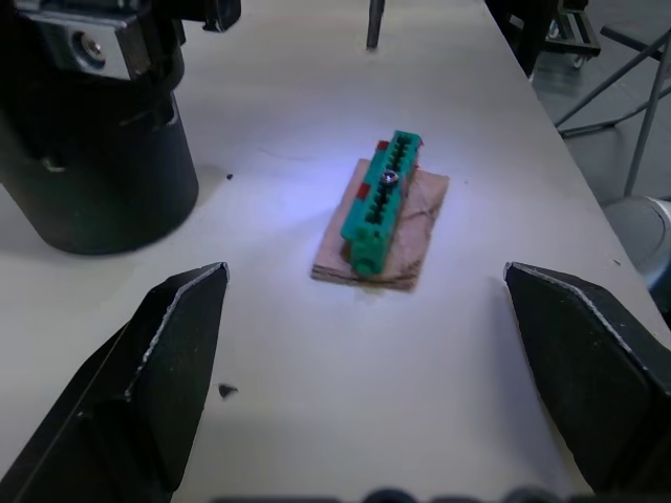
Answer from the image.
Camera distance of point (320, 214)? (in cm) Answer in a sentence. The distance from the camera to point (320, 214) is 12.6 cm.
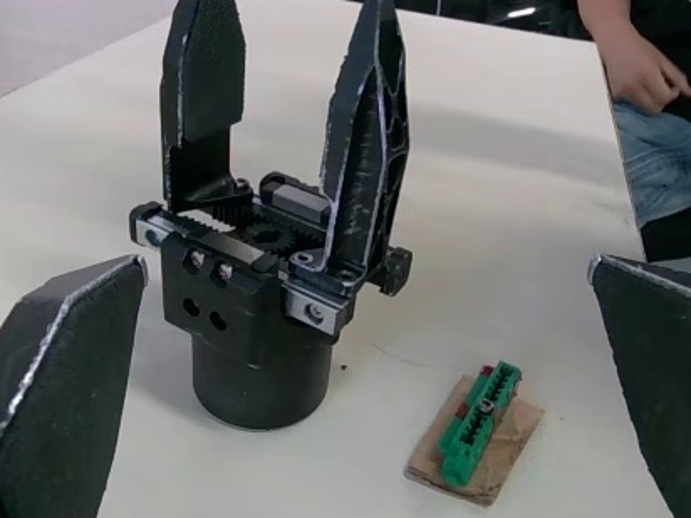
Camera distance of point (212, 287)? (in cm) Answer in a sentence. The distance from the camera to point (212, 287) is 18.1 cm.
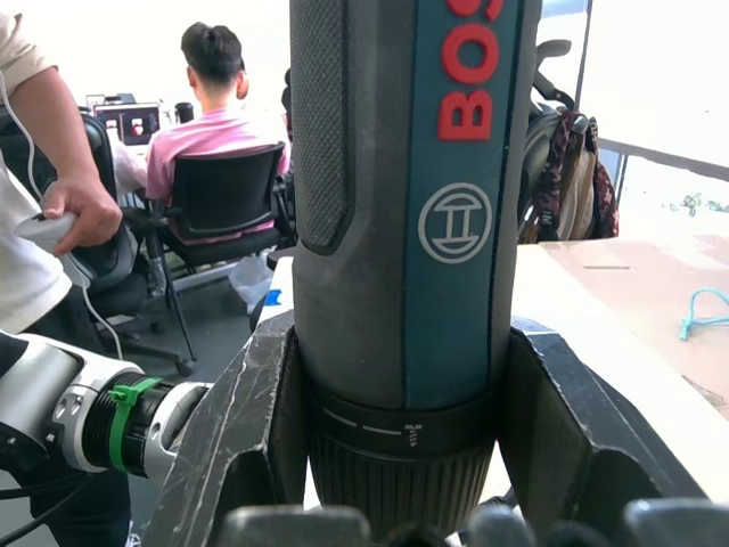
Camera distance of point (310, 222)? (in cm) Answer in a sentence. The distance from the camera to point (310, 222) is 6.7 cm.
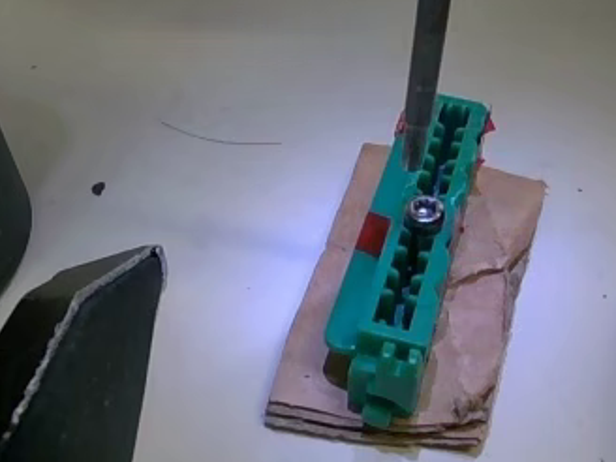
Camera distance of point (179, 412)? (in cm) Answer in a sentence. The distance from the camera to point (179, 412) is 9.6 cm.
